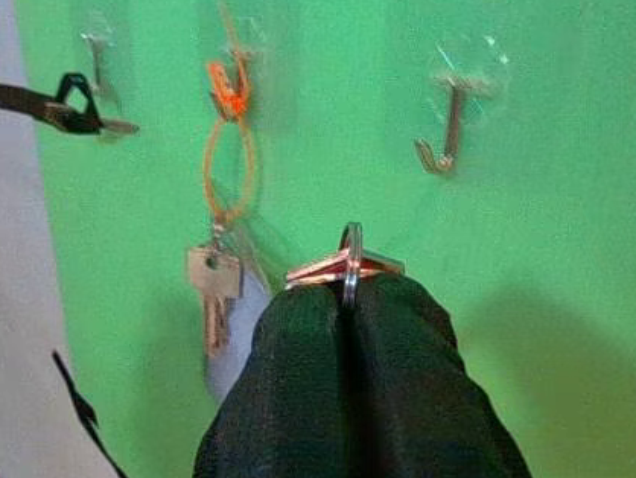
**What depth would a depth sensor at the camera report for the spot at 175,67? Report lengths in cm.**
Approximately 23.7 centimeters.

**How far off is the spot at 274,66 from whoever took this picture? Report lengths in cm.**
Approximately 20.0 centimeters.

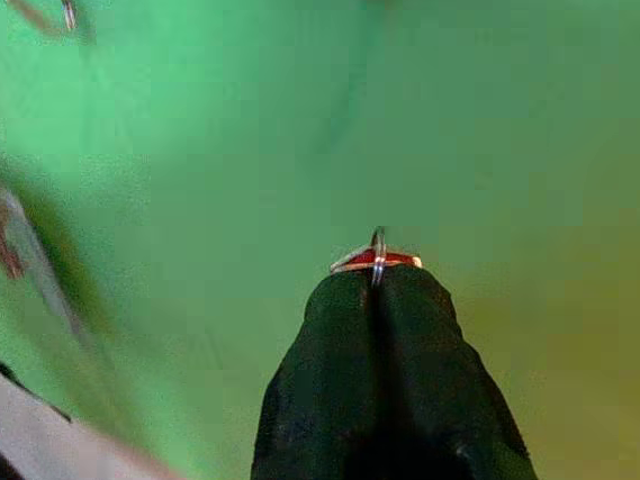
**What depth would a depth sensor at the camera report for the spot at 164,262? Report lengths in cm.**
Approximately 16.8 centimeters.

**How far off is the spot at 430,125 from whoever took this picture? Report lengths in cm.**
Approximately 9.0 centimeters.

